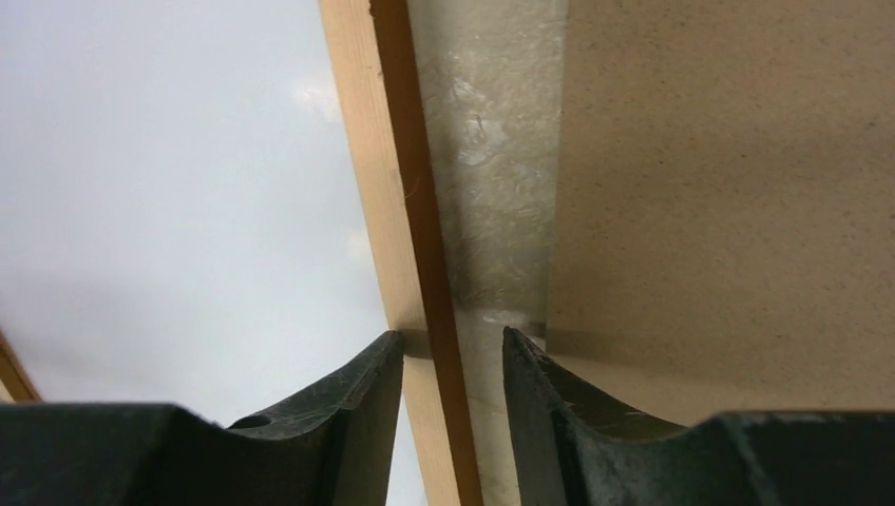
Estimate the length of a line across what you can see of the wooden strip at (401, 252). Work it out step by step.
Real size ≈ 2.2 cm
Edges: (374, 257), (442, 245)
Size in the image = √((442 - 374)² + (257 - 245)²) = 69 px
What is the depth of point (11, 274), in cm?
26.7
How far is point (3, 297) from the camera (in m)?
0.281
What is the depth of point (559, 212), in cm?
13.2
